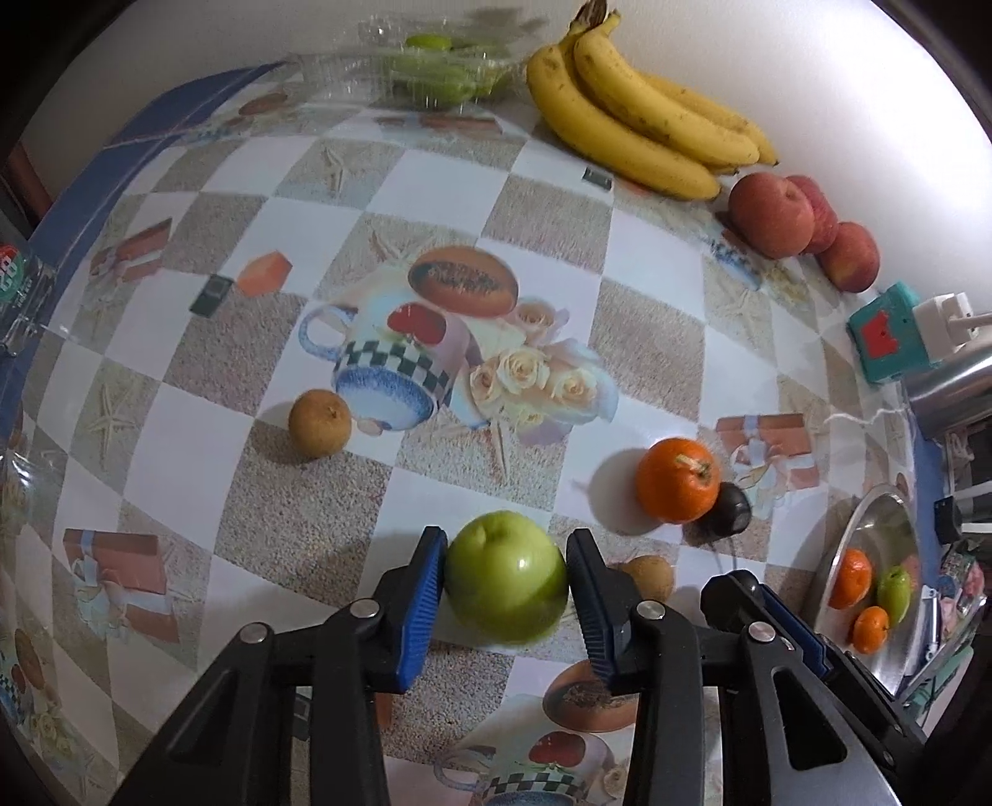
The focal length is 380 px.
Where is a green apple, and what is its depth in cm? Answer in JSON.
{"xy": [507, 577], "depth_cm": 9.6}
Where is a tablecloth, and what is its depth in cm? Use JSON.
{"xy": [434, 186], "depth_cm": 17.7}
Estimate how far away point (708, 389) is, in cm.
17.8
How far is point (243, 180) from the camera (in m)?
0.157
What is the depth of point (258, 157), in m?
0.162
